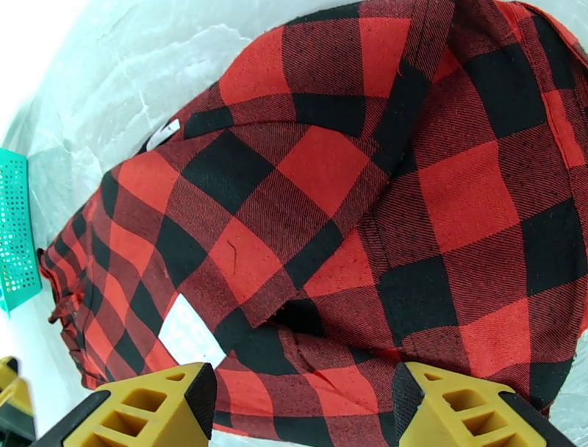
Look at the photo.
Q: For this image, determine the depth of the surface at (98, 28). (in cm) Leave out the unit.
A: 26
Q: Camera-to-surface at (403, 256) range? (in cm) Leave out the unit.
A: 14
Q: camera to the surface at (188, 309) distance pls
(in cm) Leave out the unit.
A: 19
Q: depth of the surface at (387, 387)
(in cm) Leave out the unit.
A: 14
